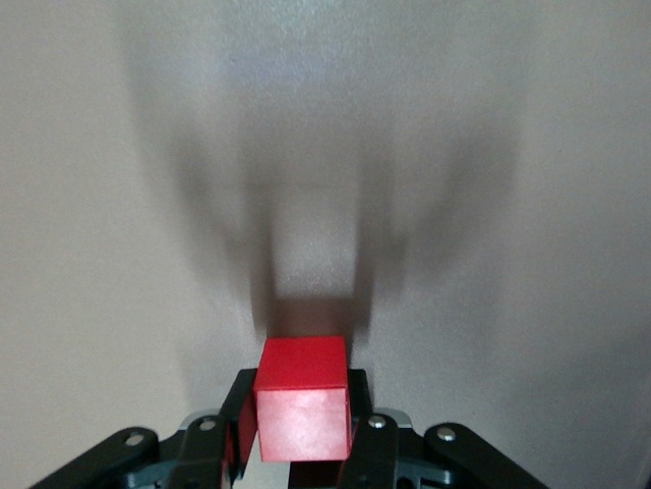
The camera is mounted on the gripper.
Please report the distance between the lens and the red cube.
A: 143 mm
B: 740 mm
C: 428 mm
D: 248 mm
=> A
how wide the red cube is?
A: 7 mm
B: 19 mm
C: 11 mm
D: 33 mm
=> D
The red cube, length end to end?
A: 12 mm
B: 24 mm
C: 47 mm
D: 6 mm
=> C
